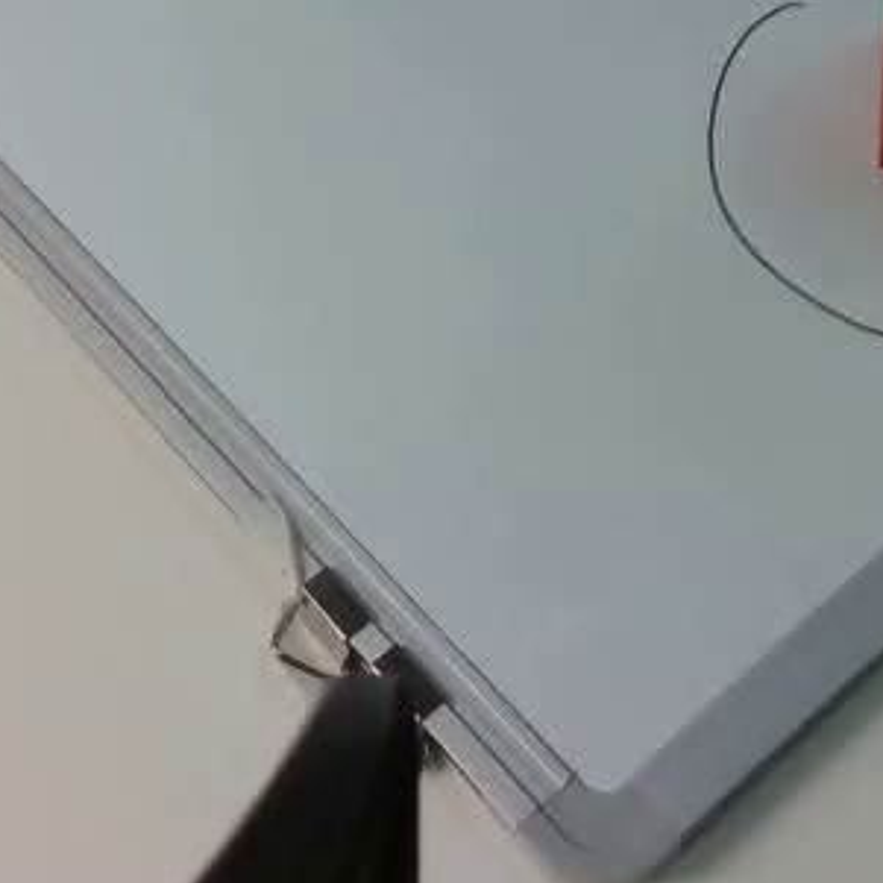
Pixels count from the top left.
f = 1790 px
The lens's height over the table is 382 mm.
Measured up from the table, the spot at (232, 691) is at 0 mm.
